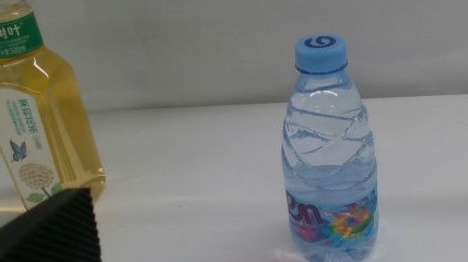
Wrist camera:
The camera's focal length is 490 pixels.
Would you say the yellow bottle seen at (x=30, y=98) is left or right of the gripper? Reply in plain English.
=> To bring the tool in line with the yellow bottle seen at (x=30, y=98), nudge it left.
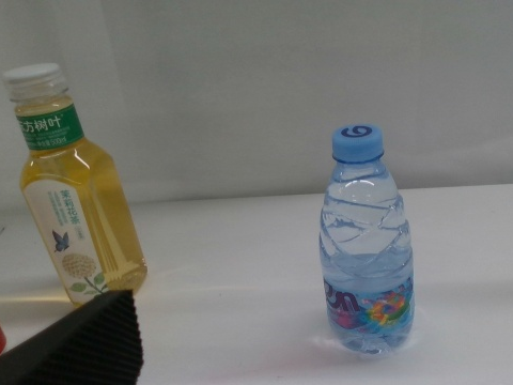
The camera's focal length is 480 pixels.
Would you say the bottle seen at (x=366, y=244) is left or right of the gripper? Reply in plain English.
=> To bring the tool in line with the bottle seen at (x=366, y=244), nudge it right.
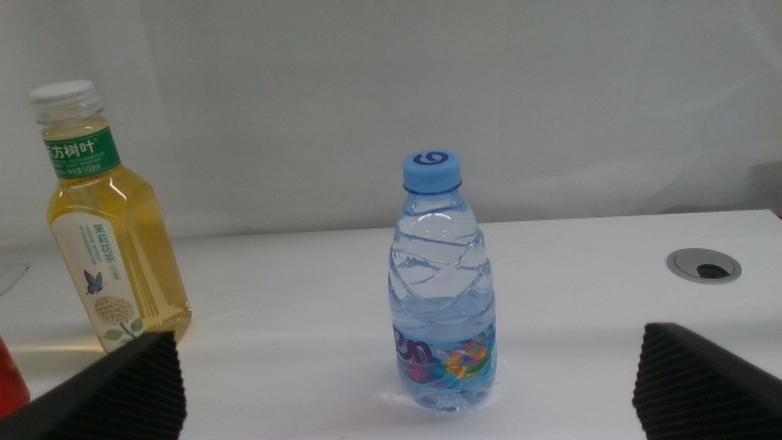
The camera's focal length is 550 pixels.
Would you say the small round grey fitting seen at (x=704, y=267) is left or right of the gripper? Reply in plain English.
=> To bring the tool in line with the small round grey fitting seen at (x=704, y=267), nudge it right.
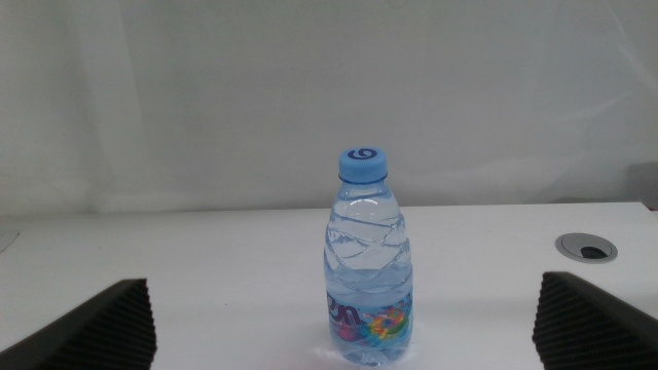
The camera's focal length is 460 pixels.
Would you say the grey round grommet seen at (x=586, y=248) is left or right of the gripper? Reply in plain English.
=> To bring the tool in line with the grey round grommet seen at (x=586, y=248), nudge it right.
